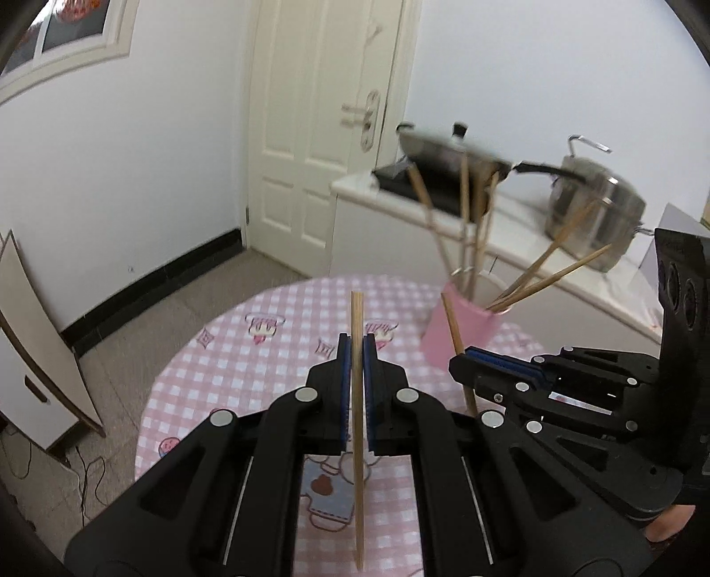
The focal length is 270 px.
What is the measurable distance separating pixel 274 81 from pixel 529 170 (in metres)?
1.222

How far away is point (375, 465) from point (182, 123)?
1.547 m

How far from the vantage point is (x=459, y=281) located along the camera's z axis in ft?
0.998

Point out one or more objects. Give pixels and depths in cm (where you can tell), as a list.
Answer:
- white counter (510, 231): 56.5 cm
- black cooktop (432, 189): 57.1 cm
- round pink-checked table (230, 369): 27.5 cm
- white door (319, 133): 111.2 cm
- wooden chopstick (357, 320): 13.2 cm
- steel pot (594, 209)

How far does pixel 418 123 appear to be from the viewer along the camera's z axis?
88.1 centimetres

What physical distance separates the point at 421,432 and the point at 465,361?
0.291 ft

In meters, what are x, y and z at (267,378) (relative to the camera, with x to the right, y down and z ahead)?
(-0.099, 0.116, 0.276)

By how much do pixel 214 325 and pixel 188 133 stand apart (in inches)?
51.55

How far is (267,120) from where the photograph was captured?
47.72 inches

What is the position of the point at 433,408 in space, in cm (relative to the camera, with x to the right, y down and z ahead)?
(2.2, 3.9, 7.1)

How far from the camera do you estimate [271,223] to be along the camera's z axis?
1534 millimetres

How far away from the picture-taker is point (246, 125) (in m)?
1.291

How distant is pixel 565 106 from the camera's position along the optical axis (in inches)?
22.48

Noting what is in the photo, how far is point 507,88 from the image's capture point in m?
0.652

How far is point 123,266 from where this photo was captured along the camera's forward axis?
1049 mm

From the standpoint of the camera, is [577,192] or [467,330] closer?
[467,330]

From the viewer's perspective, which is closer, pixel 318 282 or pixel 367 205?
pixel 318 282

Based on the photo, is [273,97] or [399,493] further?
[273,97]
